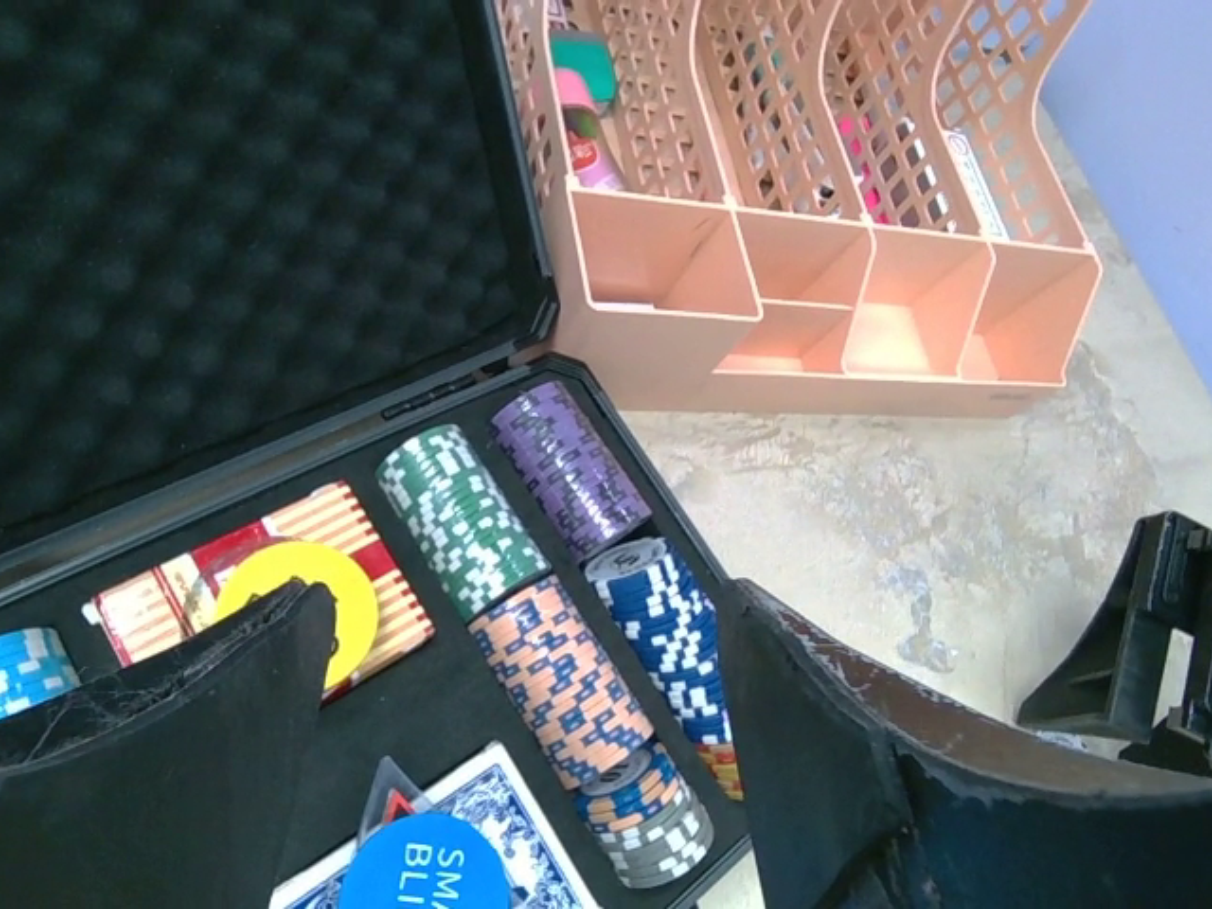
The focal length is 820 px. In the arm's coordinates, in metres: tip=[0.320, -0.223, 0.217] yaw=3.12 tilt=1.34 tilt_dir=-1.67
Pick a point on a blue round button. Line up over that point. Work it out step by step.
Blue round button: pixel (425, 862)
Going straight down, the gripper lands at: (399, 736)
Gap right in the image ≈ 0.008 m
Gap up in the image ≈ -0.039 m
Image right, in the arm's axes = (cos(yaw), sin(yaw)) = (cos(3.12), sin(3.12)) = (-1.000, 0.022)
Image up, in the arm's axes = (-sin(yaw), cos(yaw)) = (-0.022, -1.000)
Move = gap right × image right + gap up × image up = 0.008 × (-1.000, 0.022) + (-0.039) × (-0.022, -1.000) = (-0.007, 0.039) m
Target = tip + move = (0.320, -0.223) + (-0.007, 0.039) = (0.313, -0.184) m
Distance to move = √((-0.007)² + 0.039²) = 0.040 m
Already lined up (within 0.02 m)? 0.040 ≥ 0.02, so no
